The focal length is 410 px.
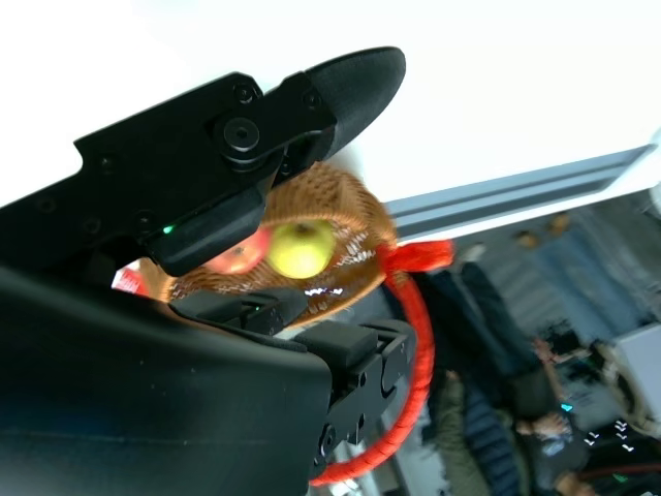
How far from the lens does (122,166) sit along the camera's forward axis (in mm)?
71

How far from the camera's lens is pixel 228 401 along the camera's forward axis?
6.2 cm

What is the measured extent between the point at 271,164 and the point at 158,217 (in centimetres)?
2.5

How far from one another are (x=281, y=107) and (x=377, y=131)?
257 millimetres

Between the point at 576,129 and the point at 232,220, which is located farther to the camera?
the point at 576,129

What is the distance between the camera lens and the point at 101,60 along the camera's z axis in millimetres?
206

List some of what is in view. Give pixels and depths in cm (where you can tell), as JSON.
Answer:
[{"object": "basket", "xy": [341, 202]}, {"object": "green fruit", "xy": [302, 248], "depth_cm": 33.8}, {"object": "apple", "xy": [235, 256]}]

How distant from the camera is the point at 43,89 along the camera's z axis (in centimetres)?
20.8

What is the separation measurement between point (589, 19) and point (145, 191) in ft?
1.220

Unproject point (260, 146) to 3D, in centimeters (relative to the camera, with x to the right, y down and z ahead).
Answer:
(-1.4, -2.1, 8.0)

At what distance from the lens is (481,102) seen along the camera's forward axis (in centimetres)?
34.7

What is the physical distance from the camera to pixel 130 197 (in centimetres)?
7.1

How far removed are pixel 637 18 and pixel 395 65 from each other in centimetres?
35.6

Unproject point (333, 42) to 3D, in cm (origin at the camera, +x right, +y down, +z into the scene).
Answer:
(0.0, -12.6, 24.6)

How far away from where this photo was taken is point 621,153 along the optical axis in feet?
1.785

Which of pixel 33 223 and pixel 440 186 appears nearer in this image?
pixel 33 223

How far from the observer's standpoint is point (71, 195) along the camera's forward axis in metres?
0.067
